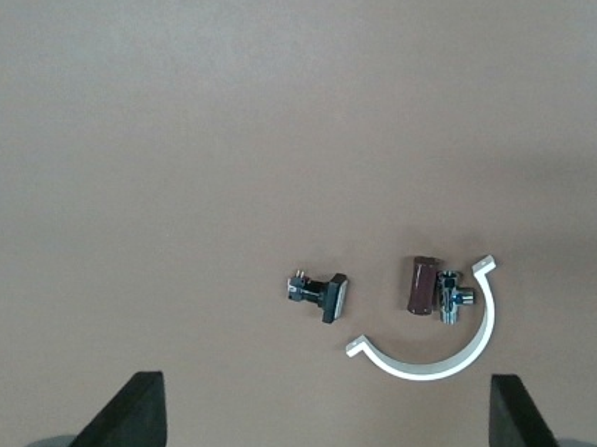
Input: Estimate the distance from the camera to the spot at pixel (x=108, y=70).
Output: The spot at pixel (x=108, y=70) sits about 630 mm away.
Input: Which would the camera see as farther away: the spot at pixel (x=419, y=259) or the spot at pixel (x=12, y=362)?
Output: Farther: the spot at pixel (x=12, y=362)
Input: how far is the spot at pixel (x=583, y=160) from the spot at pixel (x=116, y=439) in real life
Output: ~575 mm
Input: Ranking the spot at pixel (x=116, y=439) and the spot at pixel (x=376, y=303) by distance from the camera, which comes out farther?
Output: The more distant is the spot at pixel (x=376, y=303).
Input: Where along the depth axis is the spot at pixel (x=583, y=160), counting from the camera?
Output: About 568 mm.
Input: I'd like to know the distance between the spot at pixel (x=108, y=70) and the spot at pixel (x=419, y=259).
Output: Looks like 406 mm.
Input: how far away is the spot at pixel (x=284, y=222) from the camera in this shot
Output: 641 mm from the camera.
